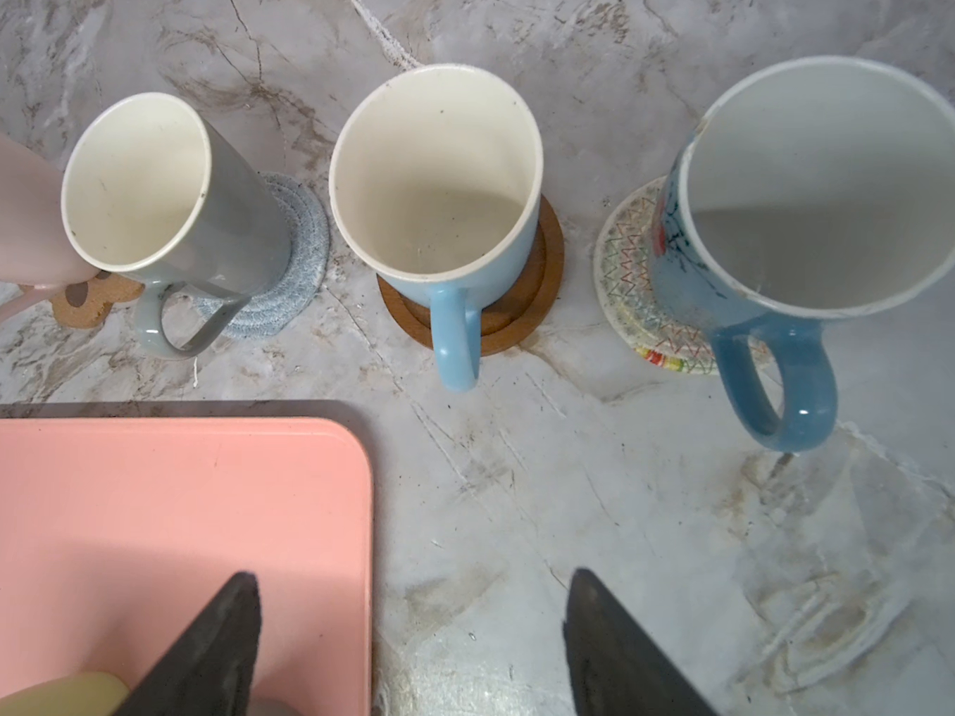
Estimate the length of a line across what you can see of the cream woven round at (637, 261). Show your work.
Actual size ≈ 8.7 cm
Edge pixels: (621, 203), (667, 369)
Size in the image = √((667 - 621)² + (369 - 203)²) = 172 px
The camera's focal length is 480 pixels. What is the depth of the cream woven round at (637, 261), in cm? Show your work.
Distance from the camera = focal length × actual size / size in the image = 480 × 8.7 / 172 = 24.3 cm
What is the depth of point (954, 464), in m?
0.216
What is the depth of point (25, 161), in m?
0.272
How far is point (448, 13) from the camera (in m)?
0.320
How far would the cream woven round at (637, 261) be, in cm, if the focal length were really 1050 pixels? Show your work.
Distance from the camera = focal length × actual size / size in the image = 1050 × 8.7 / 172 = 53.1 cm
